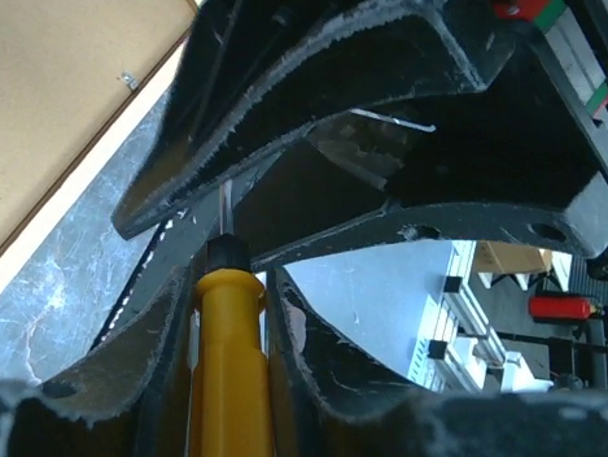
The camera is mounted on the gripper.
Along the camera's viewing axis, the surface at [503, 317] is 138 inches out.
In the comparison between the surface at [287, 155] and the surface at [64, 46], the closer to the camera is the surface at [287, 155].
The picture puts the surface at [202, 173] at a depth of 6 inches.
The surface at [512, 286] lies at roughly 143 inches from the camera.
